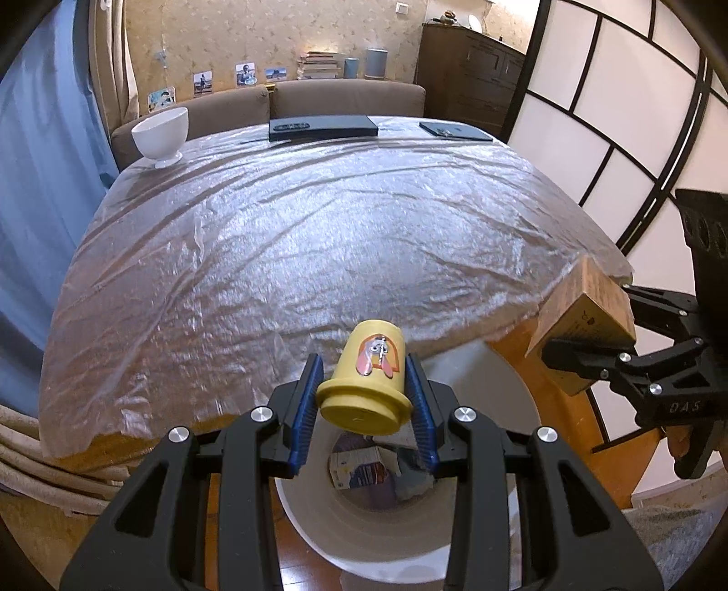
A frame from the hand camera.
depth order the spot at pixel (421, 184) vs the spot at pixel (484, 128) - farther:
spot at pixel (484, 128)
distance from camera to the spot at pixel (480, 94) (cm):
131.6
depth reading for the spot at pixel (266, 367) (cm):
14.1
the spot at pixel (271, 262) depth (cm):
18.6
greater camera distance (the spot at pixel (566, 126), the spot at pixel (394, 87)):
spot at pixel (394, 87)
